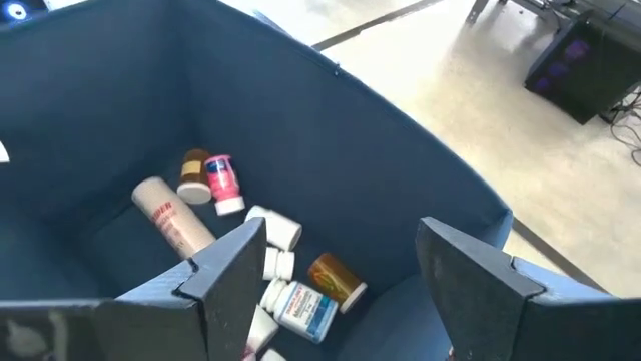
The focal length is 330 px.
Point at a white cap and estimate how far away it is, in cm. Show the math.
Position in the image: (232, 205)
Endpoints: (217, 209), (243, 201)
Apparent span = √((243 - 217)² + (209 - 201)²) = 27 px
True span ≈ 3.7 cm
Depth = focal length × true span / apparent span = 330 × 3.7 / 27 = 45.2 cm
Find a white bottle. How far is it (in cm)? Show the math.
Position in the image: (303, 309)
Endpoints: (266, 291), (329, 323)
Apparent span = √((329 - 266)² + (323 - 291)²) = 71 px
True span ≈ 8.1 cm
Depth = focal length × true span / apparent span = 330 × 8.1 / 71 = 37.6 cm
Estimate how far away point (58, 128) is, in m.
0.319
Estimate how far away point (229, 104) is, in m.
0.386
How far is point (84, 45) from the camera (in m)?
0.297
